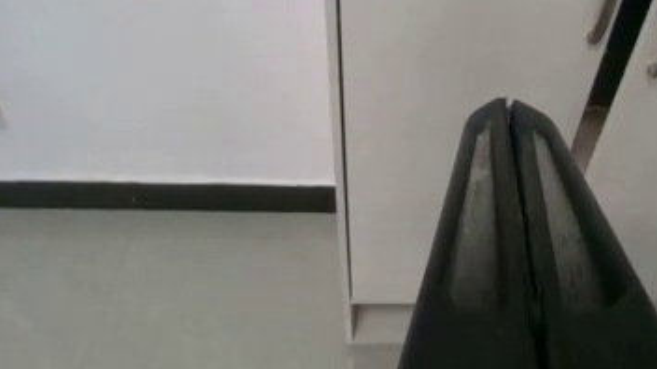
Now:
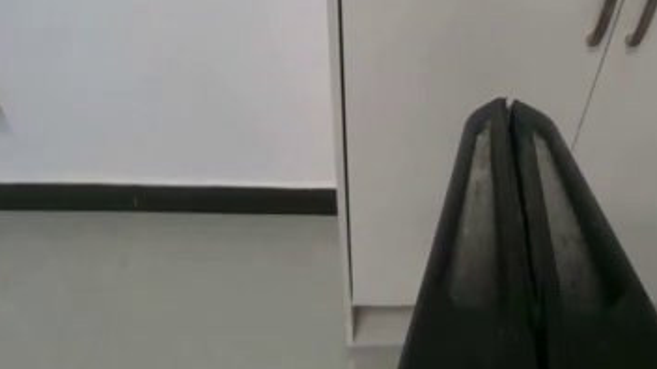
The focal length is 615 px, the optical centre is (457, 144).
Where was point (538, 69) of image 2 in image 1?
[537, 67]
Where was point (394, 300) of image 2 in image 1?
[394, 299]
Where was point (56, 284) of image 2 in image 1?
[55, 282]
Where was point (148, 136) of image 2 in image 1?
[146, 134]
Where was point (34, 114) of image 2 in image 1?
[31, 112]
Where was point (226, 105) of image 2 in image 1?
[224, 102]
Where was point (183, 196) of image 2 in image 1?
[182, 194]
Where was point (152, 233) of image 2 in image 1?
[150, 231]
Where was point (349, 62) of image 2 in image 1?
[348, 60]
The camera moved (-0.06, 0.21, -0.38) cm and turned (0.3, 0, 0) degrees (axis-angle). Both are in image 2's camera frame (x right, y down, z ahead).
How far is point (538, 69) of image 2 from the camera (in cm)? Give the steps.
Same point in image 1: (537, 67)
Lens distortion: small
Corrected for the turn = (537, 67) rotated by (-0.3, 0, 0) degrees = (537, 70)
Parallax in x = 537 − 538 = -1 px, too small to triangulate
Estimated depth ≈ 65.2 cm
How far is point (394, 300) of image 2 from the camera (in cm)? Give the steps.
Same point in image 1: (394, 299)
Lens distortion: small
Corrected for the turn = (394, 299) rotated by (-0.3, 0, 0) degrees = (394, 302)
Parallax in y = 302 − 300 = 2 px, too small to triangulate
Estimated depth ≈ 96.7 cm
